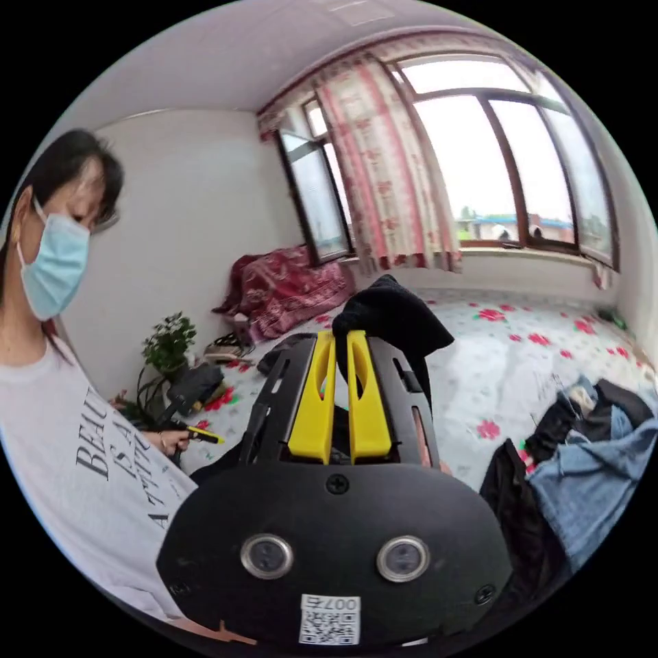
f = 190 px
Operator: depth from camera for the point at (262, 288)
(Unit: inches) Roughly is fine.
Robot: 68 in.
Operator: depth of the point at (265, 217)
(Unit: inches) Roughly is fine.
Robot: 83 in.
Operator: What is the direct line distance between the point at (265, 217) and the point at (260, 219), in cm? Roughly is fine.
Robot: 9 cm.
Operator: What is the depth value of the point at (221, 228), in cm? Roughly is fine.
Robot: 175 cm.
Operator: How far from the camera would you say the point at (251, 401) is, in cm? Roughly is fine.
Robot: 101 cm.
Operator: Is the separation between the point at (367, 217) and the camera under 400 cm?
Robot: Yes.
